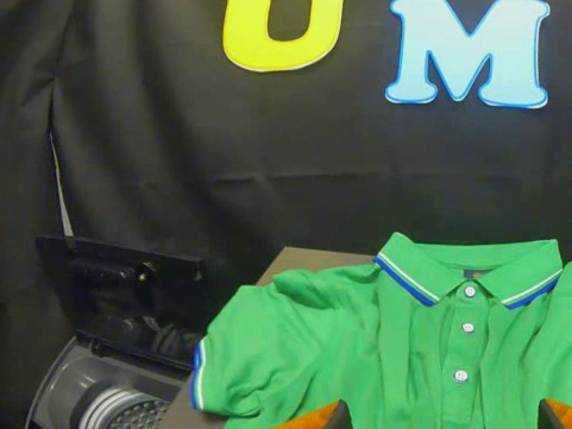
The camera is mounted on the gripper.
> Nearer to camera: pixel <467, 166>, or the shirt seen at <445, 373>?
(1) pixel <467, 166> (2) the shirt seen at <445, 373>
2
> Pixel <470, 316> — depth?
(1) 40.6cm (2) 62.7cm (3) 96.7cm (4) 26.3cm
4
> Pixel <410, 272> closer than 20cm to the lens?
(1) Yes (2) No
2
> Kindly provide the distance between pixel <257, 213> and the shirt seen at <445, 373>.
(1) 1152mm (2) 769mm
2
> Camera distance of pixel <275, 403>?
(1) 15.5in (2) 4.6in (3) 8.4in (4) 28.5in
3
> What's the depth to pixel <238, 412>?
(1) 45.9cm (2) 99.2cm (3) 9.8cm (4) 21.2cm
4
